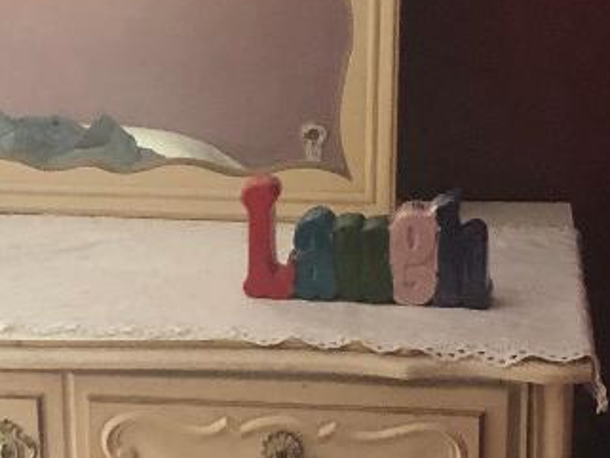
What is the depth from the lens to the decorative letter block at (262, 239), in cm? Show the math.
Edge pixels: (266, 176), (268, 301)
True size parallel to the image plane ≈ 12.3 cm
Apparent size = sqrt((268 - 266)^2 + (301 - 176)^2) = 125 px
Focal length ≈ 1940 px
Depth = focal length * true size / apparent size = 1940 * 12.3 / 125 = 190.9 cm
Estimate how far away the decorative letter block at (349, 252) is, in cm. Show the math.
Edge pixels: (349, 213), (346, 303)
True size parallel to the image plane ≈ 8.8 cm
Apparent size = sqrt((349 - 346)^2 + (303 - 213)^2) = 90 px
Depth = focal length * true size / apparent size = 1940 * 8.8 / 90 = 189.7 cm
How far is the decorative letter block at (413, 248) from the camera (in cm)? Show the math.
Edge pixels: (414, 202), (413, 307)
True size parallel to the image plane ≈ 10.2 cm
Apparent size = sqrt((414 - 413)^2 + (307 - 202)^2) = 105 px
Depth = focal length * true size / apparent size = 1940 * 10.2 / 105 = 188.5 cm
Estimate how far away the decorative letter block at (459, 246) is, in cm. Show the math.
Edge pixels: (456, 196), (455, 308)
True size parallel to the image plane ≈ 10.8 cm
Apparent size = sqrt((456 - 455)^2 + (308 - 196)^2) = 112 px
Depth = focal length * true size / apparent size = 1940 * 10.8 / 112 = 187.1 cm
